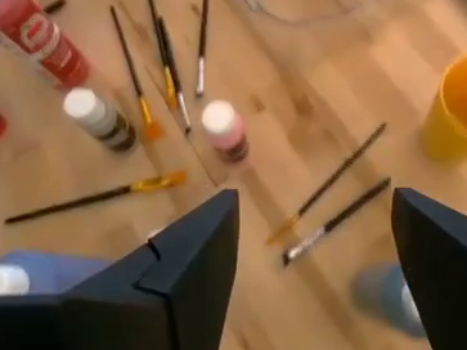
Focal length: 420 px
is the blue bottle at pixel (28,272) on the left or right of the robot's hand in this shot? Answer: left
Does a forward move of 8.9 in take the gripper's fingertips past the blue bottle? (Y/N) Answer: Y
